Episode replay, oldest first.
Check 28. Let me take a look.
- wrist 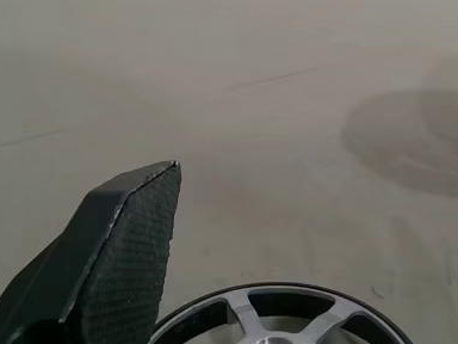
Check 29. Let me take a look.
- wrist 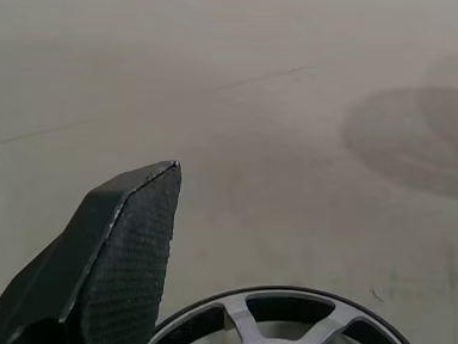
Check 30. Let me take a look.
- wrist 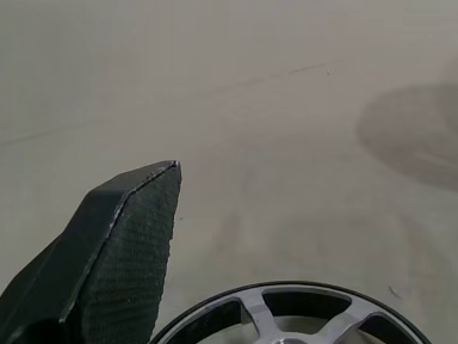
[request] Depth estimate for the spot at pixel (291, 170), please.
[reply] 21.5 cm.
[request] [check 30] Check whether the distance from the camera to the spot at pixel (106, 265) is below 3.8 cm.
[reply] No.
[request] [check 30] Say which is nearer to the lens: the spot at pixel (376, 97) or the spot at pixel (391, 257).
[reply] The spot at pixel (391, 257).
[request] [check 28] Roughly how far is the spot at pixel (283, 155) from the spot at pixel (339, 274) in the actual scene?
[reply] 7.7 cm.
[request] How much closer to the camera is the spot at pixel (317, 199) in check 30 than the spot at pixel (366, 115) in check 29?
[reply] 4.3 cm.
